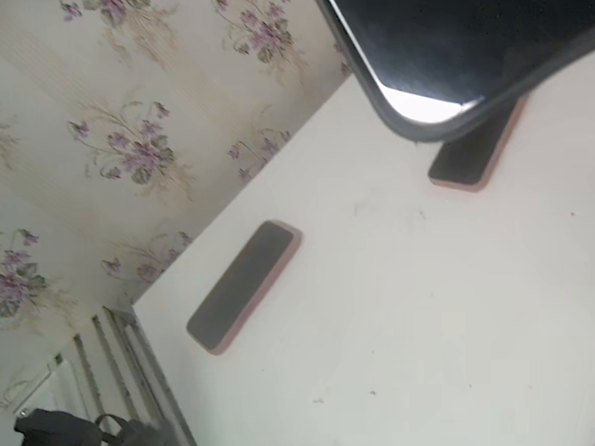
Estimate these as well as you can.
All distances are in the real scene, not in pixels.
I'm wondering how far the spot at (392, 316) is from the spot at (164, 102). Best guess: 43.7 cm.
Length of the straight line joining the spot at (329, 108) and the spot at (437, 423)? I'd say 46.6 cm.
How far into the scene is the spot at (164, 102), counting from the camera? Looks like 75.6 cm.
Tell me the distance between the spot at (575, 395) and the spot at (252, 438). About 29.8 cm, straight-line.
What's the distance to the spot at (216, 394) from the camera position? That's 59.4 cm.
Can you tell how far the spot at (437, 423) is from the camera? It's 42.4 cm away.
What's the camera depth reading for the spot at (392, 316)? Approximately 50.5 cm.
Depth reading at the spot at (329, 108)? The depth is 76.7 cm.
